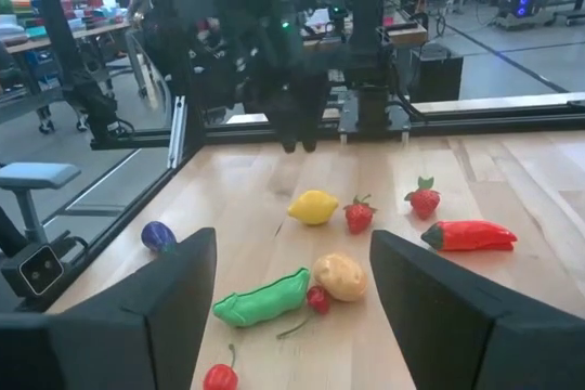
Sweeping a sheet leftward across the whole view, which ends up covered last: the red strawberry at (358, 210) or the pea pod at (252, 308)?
the pea pod

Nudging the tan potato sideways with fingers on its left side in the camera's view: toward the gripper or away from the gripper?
away from the gripper

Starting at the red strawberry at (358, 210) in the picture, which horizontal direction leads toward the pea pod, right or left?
left

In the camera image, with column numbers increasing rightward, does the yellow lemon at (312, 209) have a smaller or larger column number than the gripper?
larger

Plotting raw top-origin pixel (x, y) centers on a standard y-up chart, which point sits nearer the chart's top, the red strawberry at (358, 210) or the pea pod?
the pea pod

